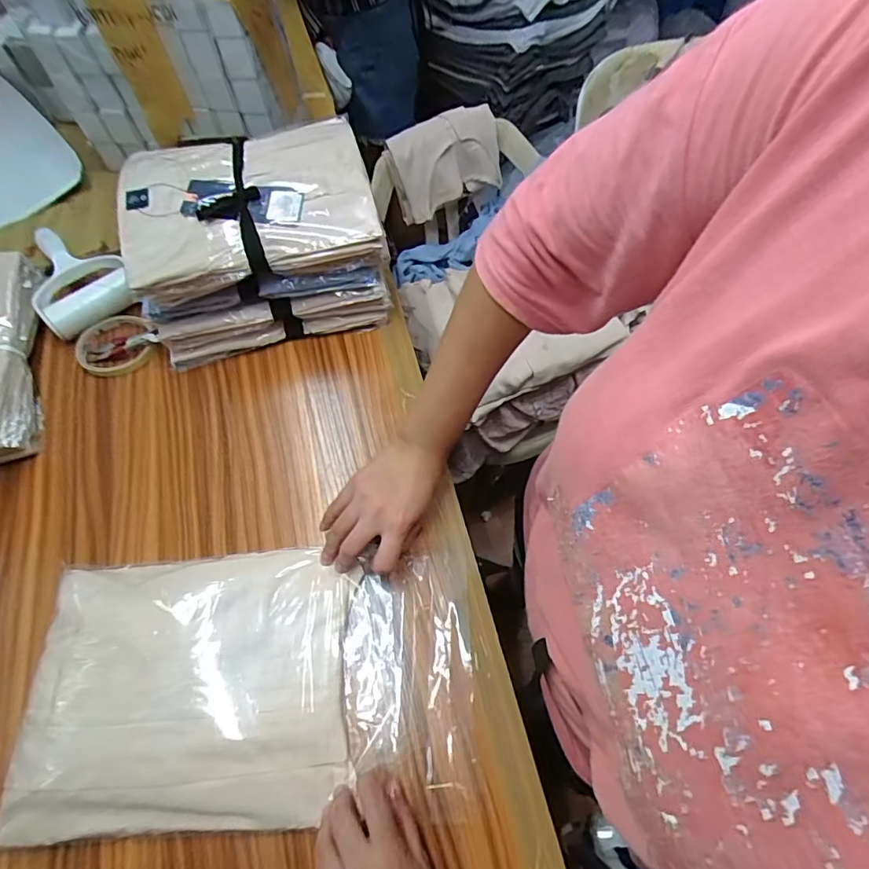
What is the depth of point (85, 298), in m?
0.608
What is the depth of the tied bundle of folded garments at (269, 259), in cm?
58.5
